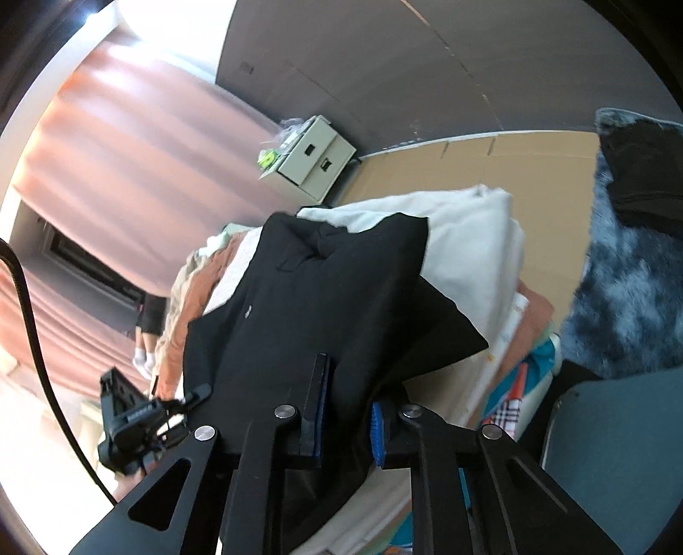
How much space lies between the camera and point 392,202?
9.23 inches

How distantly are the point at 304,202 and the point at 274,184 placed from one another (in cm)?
22.1

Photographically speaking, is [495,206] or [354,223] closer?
[495,206]

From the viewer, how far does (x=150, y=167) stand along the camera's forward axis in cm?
118.6

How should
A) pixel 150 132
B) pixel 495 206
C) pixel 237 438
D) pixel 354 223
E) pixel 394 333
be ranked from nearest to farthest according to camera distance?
pixel 237 438, pixel 394 333, pixel 495 206, pixel 354 223, pixel 150 132

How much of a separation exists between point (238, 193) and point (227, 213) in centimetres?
14.6

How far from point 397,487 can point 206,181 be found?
1.767 meters

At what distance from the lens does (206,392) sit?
10.60 inches

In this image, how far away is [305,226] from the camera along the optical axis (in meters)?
0.279

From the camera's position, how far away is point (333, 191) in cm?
150.4

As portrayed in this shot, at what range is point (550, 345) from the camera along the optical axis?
21.6 centimetres

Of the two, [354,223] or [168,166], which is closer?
[354,223]

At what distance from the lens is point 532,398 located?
0.242 m

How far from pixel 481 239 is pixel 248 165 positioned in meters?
1.702

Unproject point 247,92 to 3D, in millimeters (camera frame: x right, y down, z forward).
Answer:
(-654, -1350, 1281)

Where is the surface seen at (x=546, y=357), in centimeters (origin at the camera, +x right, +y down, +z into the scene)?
(23.1, 7.3, 23.0)

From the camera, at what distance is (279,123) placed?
152.2cm
